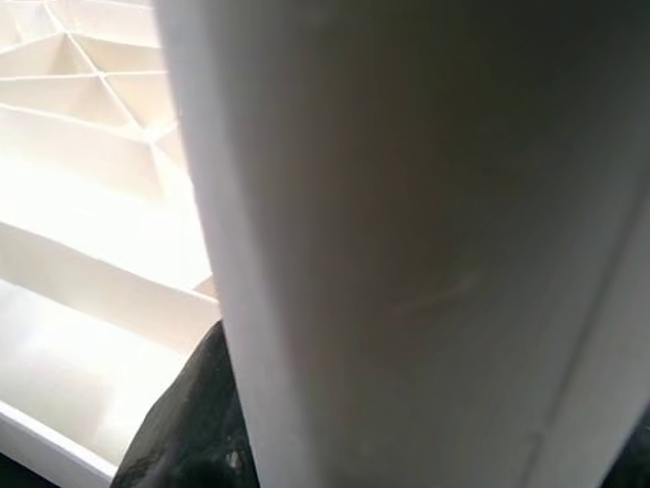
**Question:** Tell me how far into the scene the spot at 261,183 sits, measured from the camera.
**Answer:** 51 mm

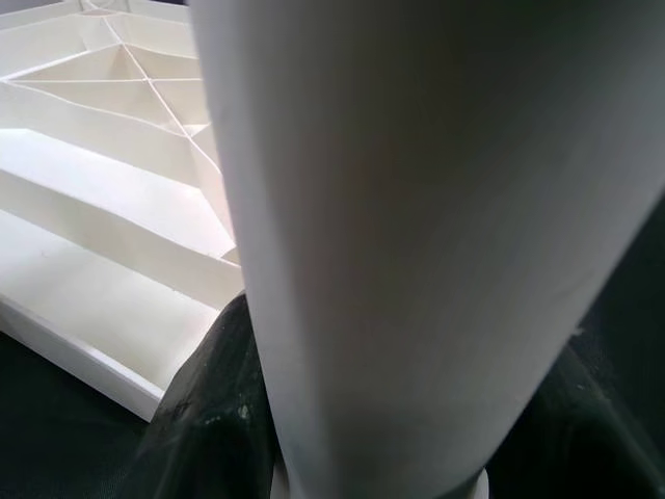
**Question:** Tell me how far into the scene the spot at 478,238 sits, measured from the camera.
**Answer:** 48 mm

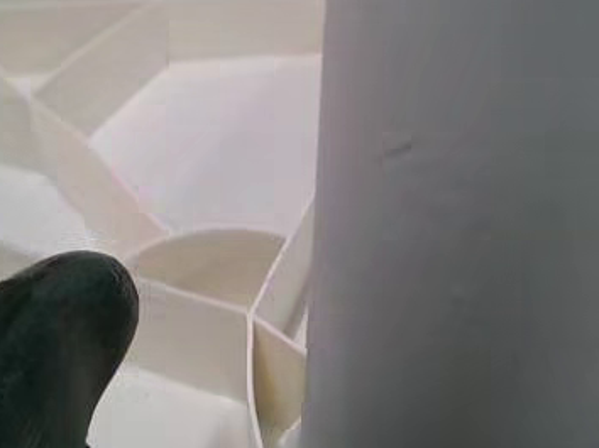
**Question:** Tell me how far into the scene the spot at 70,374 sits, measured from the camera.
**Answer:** 72 mm

